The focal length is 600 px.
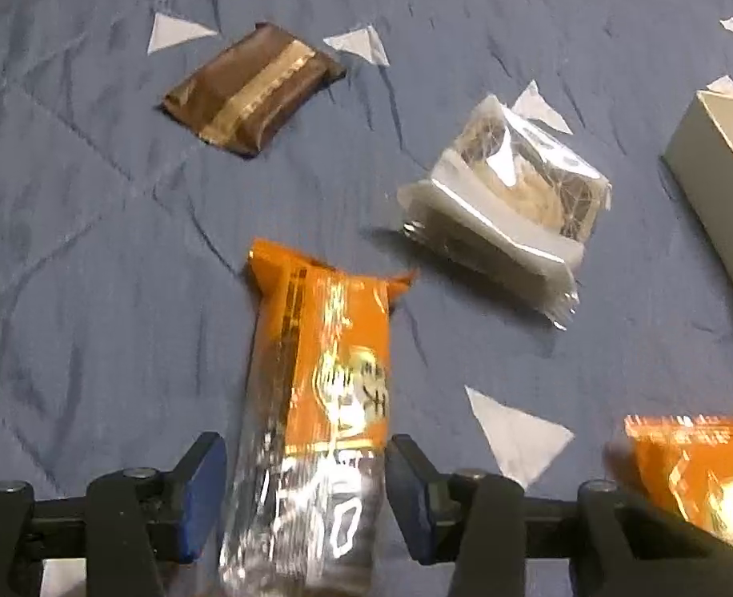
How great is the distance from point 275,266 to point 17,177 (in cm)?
12.0

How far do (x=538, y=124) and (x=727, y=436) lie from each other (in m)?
0.191

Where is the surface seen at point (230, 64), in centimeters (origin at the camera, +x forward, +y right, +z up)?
(26.4, -6.2, 11.1)

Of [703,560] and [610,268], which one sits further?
[610,268]

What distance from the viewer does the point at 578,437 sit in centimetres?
20.7

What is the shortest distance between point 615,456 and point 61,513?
189 mm

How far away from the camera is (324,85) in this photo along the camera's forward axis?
28.0 cm

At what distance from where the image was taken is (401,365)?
0.210m

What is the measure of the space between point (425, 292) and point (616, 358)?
0.282ft

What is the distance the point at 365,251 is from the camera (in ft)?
0.771

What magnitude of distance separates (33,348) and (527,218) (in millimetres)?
186

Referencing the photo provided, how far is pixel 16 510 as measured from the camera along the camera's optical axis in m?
0.078

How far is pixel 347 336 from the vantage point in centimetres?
17.7

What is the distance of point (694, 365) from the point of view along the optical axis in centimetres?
24.0

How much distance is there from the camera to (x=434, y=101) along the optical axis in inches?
11.59

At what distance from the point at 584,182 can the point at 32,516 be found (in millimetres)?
240

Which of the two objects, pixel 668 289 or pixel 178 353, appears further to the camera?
pixel 668 289

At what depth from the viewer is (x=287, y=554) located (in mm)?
139

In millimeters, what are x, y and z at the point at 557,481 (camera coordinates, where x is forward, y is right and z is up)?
(195, 68, -63)

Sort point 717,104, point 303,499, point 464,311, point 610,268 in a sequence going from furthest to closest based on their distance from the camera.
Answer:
point 717,104, point 610,268, point 464,311, point 303,499

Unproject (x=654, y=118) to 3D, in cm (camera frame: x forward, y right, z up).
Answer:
(33.8, 18.5, 11.3)

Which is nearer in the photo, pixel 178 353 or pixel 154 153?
pixel 178 353

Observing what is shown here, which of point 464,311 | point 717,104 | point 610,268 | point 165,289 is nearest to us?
point 165,289
